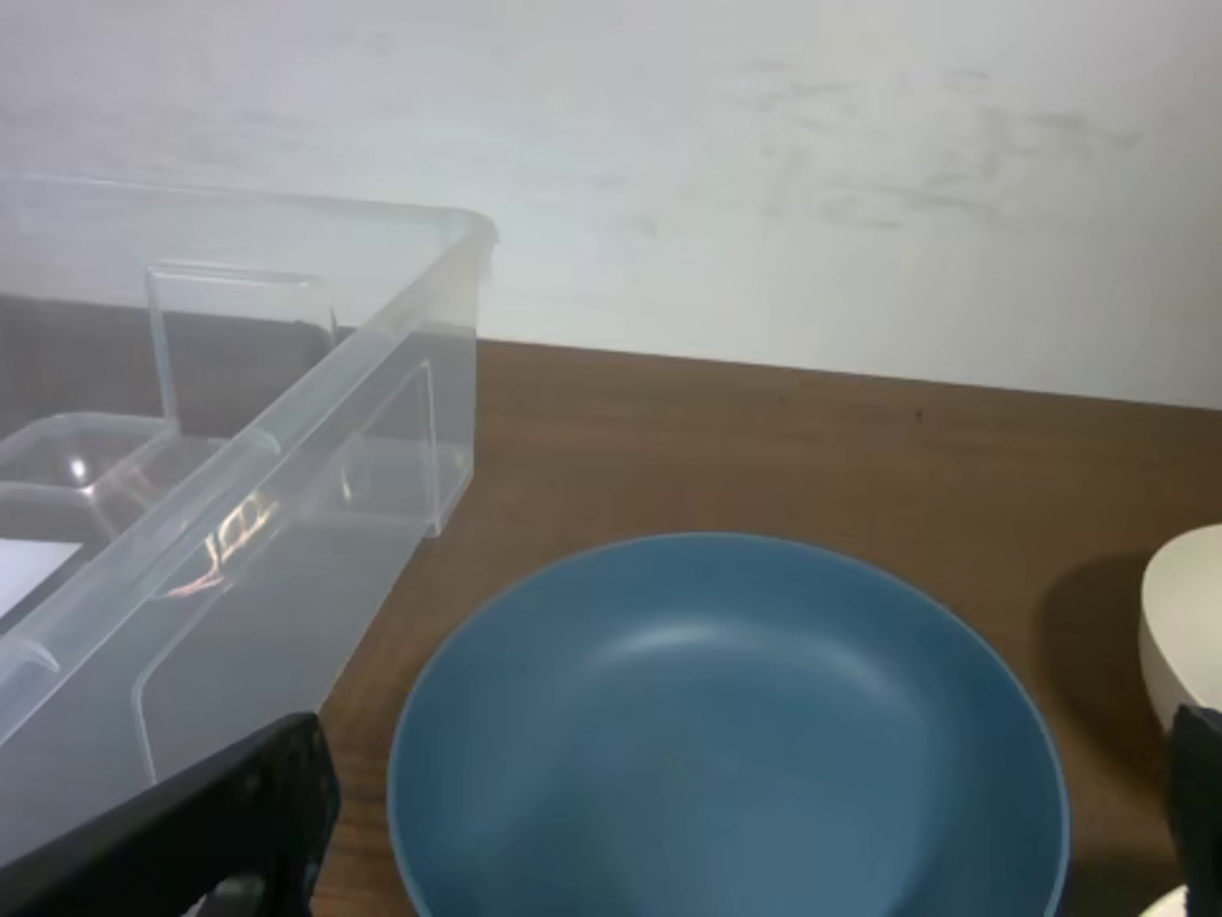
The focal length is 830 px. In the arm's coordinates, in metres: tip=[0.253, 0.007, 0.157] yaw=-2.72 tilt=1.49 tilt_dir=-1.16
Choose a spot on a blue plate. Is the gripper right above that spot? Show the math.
Blue plate: pixel (719, 734)
Going straight down, the gripper lands: below the image
Error right in the image ≈ 0.009 m
Error up in the image ≈ 0.158 m
Image right, in the arm's axes = (cos(yaw), sin(yaw)) = (cos(-2.72), sin(-2.72)) = (-0.912, -0.409)
Image up, in the arm's axes = (-sin(yaw), cos(yaw)) = (0.409, -0.912)
Move = error right · image right + error up · image up = 0.009 · (-0.912, -0.409) + 0.158 · (0.409, -0.912) = (0.056, -0.148) m
Target = tip + move = (0.253, 0.007) + (0.056, -0.148) = (0.309, -0.141) m
Distance to move = √(0.056² + (-0.148)²) = 0.158 m
Lined up (within 0.02 m)? 0.158 ≥ 0.02, so no
